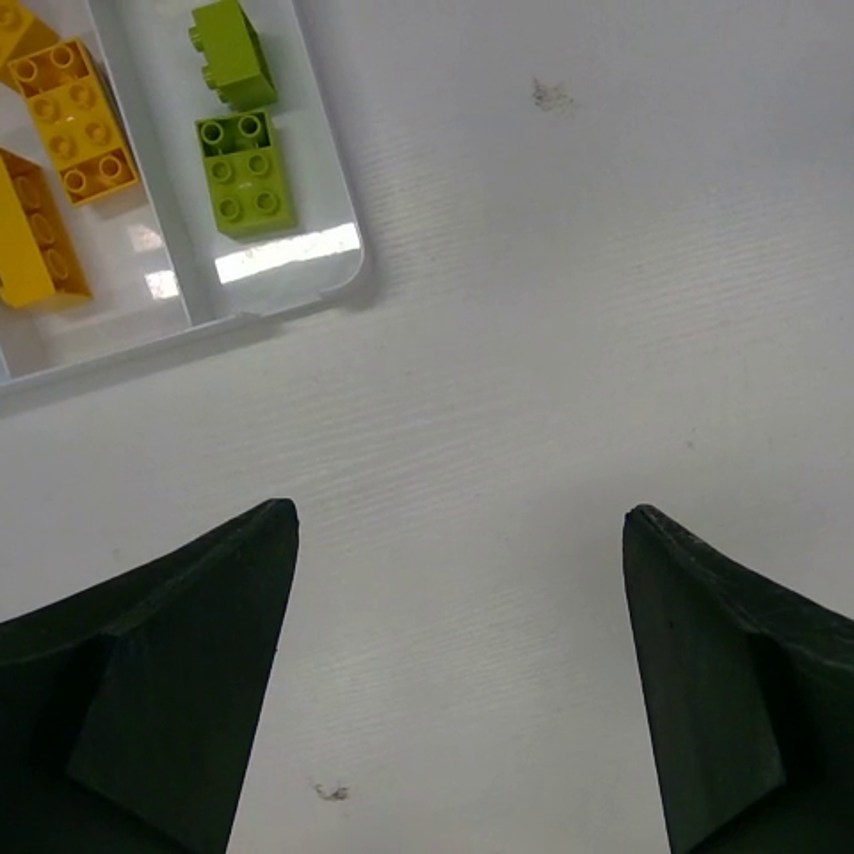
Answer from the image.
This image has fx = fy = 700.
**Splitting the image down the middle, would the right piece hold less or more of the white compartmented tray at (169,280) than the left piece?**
Less.

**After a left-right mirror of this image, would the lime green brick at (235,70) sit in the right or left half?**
Right.

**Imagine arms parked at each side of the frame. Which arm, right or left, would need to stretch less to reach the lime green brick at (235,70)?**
Left.

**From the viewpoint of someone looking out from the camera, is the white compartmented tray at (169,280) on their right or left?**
Left.

